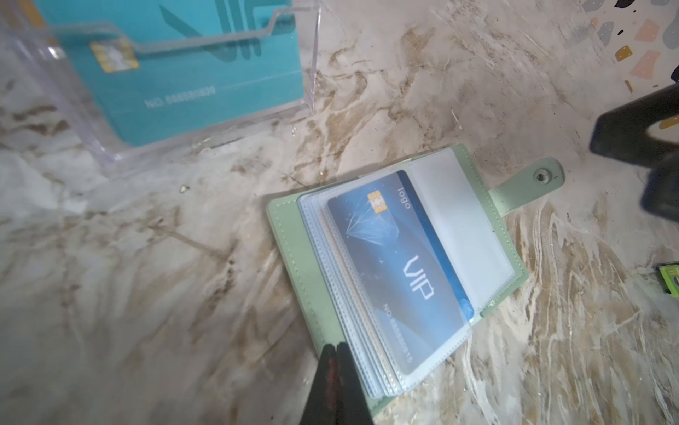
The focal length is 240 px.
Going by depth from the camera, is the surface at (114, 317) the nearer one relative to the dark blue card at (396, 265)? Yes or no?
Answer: Yes.
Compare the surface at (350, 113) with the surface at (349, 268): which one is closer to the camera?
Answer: The surface at (349, 268).
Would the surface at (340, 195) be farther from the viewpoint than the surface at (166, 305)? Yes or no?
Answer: Yes.
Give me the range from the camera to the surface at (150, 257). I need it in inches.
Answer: 3.8 inches.
